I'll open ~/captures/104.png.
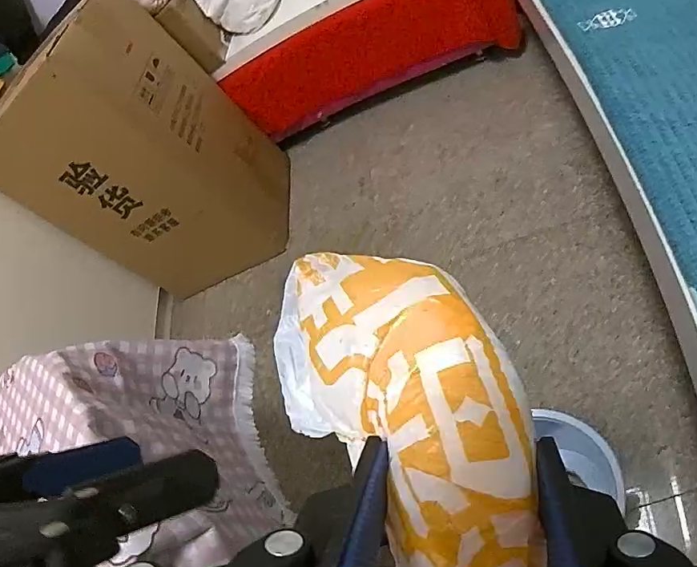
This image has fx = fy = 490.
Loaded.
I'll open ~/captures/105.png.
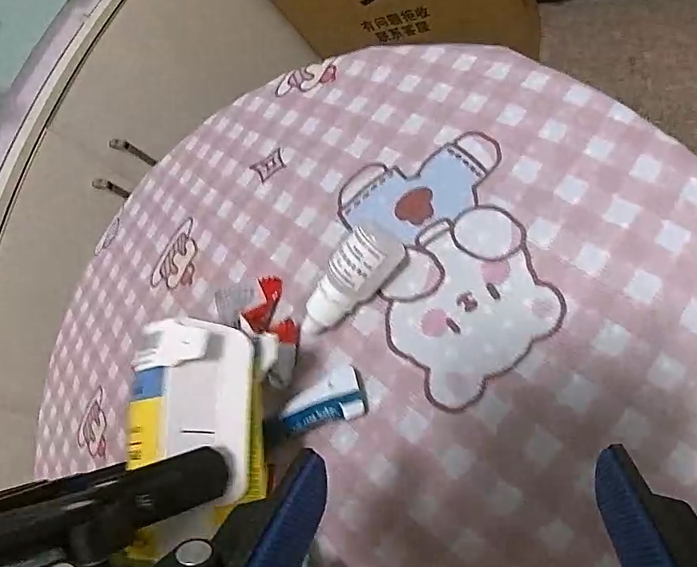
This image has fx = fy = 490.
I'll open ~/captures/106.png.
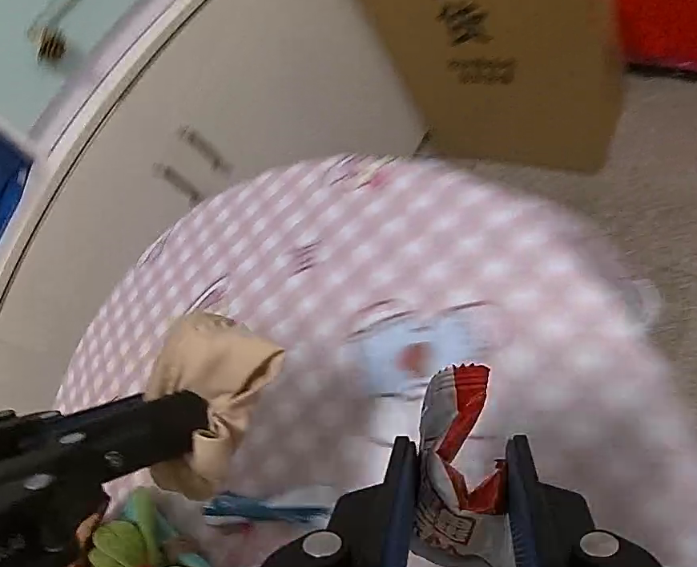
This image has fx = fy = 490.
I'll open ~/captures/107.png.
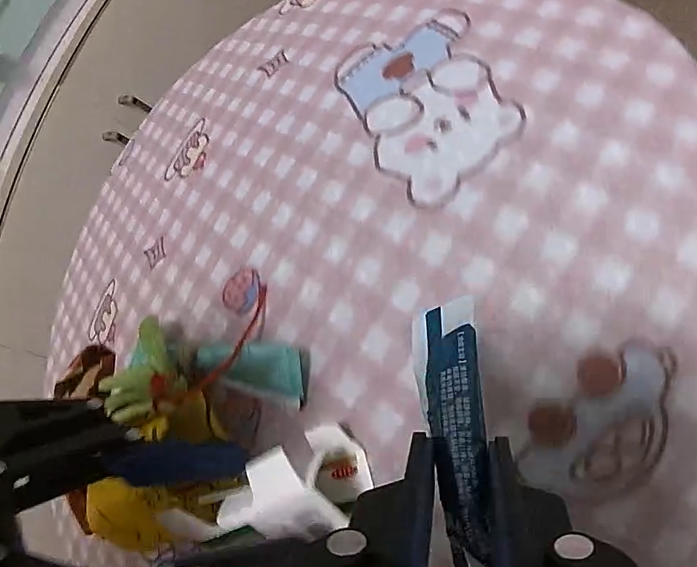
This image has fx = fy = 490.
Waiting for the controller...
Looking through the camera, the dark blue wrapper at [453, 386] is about 11.6 centimetres away.
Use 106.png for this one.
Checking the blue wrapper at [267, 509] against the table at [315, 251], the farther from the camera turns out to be the table.
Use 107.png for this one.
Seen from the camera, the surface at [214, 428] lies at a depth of 24.3 centimetres.
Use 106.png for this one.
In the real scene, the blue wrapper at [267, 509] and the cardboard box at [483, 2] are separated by 88.5 centimetres, point to point.
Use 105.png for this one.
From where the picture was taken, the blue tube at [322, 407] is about 21.2 centimetres away.
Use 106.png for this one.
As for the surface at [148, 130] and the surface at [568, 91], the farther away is the surface at [568, 91].
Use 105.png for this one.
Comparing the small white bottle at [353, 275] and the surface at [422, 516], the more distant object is the small white bottle at [353, 275].
